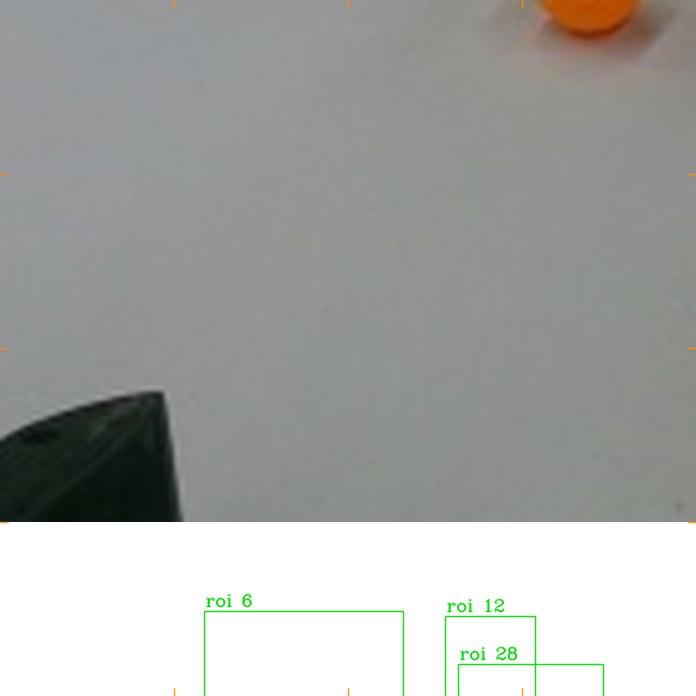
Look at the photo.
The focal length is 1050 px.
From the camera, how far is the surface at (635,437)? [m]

0.236

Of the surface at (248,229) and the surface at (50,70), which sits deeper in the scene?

surface at (50,70)

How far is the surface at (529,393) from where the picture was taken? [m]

0.252

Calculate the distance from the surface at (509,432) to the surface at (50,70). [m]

0.238

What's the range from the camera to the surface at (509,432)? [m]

0.245

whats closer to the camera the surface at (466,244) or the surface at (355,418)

surface at (355,418)

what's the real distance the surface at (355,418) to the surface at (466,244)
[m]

0.066

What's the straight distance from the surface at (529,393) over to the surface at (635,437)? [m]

0.029

